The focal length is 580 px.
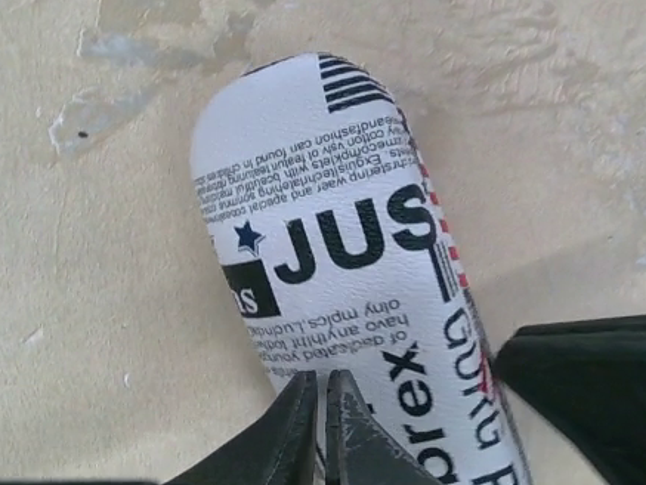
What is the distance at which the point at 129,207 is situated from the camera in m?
0.17

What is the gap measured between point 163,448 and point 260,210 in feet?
0.28

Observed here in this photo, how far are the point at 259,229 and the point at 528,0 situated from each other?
5.82 inches

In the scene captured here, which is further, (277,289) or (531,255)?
(531,255)

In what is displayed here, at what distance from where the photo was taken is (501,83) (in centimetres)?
21.6

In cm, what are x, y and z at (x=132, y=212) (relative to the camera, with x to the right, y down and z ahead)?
(-5.6, -0.9, 17.4)

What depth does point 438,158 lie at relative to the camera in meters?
0.21

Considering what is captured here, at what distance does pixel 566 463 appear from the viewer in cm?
22.8

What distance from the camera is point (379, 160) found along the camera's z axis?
0.14m

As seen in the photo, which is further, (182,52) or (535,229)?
(535,229)

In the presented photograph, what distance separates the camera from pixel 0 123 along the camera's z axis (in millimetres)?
163

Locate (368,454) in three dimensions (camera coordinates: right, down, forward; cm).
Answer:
(0.7, 3.3, 8.6)

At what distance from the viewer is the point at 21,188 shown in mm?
165

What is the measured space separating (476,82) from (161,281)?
0.13 metres

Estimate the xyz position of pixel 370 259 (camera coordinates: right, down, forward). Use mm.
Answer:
(12, 4, 140)

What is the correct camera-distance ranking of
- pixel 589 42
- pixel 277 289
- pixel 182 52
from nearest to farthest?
pixel 277 289
pixel 182 52
pixel 589 42

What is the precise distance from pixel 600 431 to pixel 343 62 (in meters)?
0.11

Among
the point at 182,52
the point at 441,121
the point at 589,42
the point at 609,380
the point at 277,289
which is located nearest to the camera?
the point at 609,380

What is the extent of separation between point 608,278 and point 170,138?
0.18 metres

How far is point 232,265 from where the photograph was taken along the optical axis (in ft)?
0.51

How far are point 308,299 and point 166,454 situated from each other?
75 millimetres

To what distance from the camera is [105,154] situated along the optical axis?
0.17m
